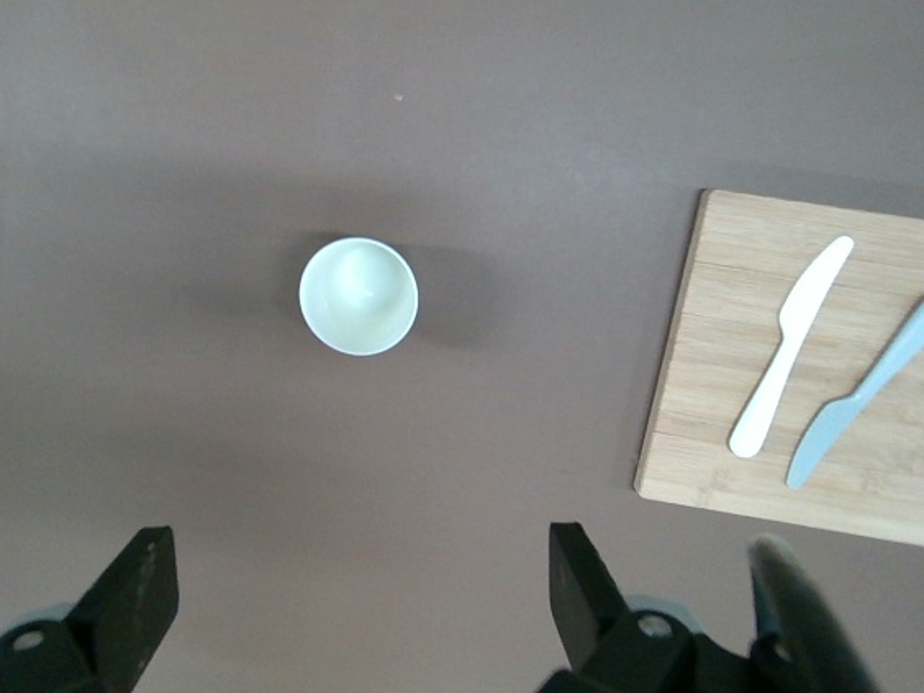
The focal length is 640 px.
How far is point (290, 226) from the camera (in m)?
0.483
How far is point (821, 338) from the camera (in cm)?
45.3
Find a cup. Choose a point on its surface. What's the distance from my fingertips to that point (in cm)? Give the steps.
Where the fingertips would meet: at (361, 533), depth ~ 16.4 cm
Cup: at (357, 292), depth ~ 47.5 cm
Forward = object depth - fingertip depth = 47.5 - 16.4 = 31.1 cm
Right of the fingertips ~ -2.3 cm
Down from the fingertips ~ -6.7 cm
Distance = sqrt(forward**2 + right**2 + down**2) = sqrt(31.1**2 + (-2.3)**2 + (-6.7)**2) = 31.9 cm
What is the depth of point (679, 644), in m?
0.099
